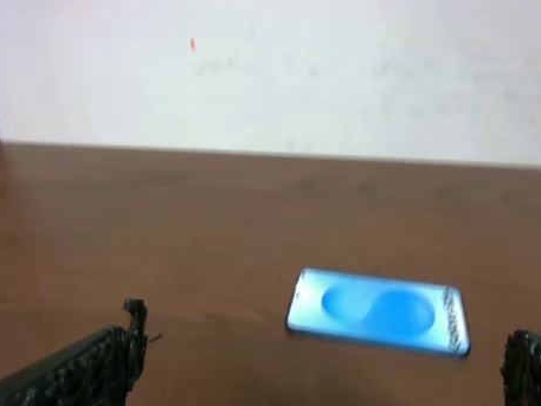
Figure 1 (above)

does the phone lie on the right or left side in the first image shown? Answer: right
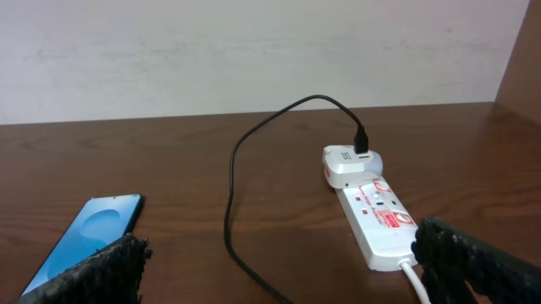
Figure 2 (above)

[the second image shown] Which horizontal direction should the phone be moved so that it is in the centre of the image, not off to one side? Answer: right
